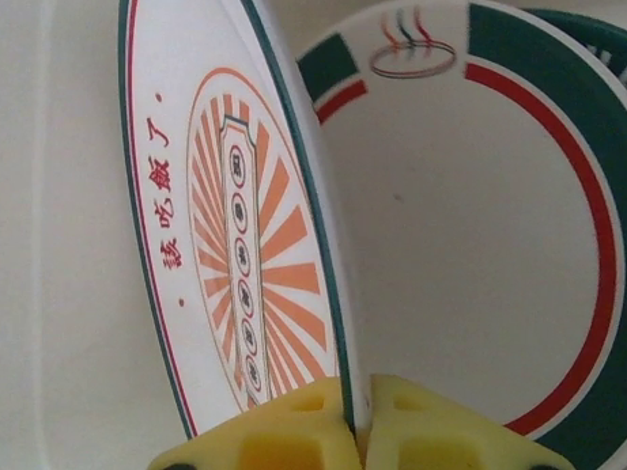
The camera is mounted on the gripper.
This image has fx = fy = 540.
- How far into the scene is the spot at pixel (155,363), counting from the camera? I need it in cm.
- 22.9 centimetres
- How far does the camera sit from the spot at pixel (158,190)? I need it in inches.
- 8.0 inches
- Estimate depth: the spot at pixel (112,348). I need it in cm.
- 21.6 centimetres
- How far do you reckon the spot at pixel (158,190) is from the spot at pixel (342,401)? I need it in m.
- 0.142 metres
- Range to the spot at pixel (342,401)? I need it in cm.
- 8.1 centimetres
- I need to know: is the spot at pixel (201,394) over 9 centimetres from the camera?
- yes
